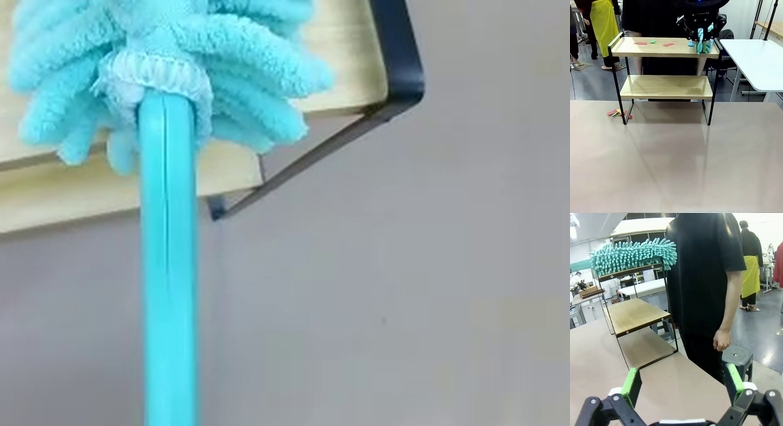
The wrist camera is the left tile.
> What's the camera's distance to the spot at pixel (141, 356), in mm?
519 mm
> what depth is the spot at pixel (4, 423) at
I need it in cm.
48.8 cm
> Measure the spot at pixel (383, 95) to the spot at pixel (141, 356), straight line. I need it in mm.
366 mm
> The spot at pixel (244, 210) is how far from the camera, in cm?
55.0 cm
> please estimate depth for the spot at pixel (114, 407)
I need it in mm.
510 mm
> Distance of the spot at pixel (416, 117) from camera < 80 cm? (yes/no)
Yes
